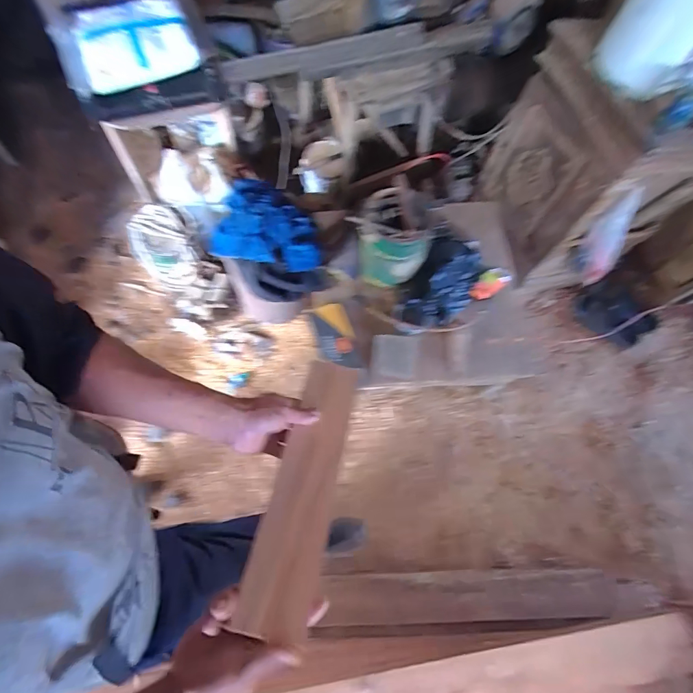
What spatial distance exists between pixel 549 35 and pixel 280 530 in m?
1.562

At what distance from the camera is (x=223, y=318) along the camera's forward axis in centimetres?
160.5

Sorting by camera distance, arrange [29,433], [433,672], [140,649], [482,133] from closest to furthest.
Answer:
[29,433] < [140,649] < [433,672] < [482,133]

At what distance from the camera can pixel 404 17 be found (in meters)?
1.085

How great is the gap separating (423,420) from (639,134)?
3.543 ft

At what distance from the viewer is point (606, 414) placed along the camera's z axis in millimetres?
1521

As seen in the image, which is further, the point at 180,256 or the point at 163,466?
the point at 180,256

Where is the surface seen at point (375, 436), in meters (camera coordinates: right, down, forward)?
(0.109, 0.336, 1.484)

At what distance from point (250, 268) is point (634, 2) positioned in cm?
124.5

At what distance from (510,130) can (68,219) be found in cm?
194.7

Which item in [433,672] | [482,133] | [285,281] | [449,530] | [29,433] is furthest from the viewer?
[482,133]

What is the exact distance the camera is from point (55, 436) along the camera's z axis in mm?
283

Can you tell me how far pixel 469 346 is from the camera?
118.0cm

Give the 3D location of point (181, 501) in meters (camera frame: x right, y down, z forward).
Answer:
(-0.549, 0.515, 1.317)

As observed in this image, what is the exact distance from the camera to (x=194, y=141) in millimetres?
1872

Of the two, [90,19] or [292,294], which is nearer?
[292,294]

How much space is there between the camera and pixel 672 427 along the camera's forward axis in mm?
1543

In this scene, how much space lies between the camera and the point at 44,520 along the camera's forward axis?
0.266 meters

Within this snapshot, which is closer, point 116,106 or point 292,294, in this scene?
point 292,294

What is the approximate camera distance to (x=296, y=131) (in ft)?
6.878

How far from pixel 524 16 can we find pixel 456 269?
88.6 centimetres

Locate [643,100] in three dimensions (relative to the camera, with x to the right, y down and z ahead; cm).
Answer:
(76.0, -62.8, 101.1)

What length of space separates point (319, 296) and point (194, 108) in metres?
0.920
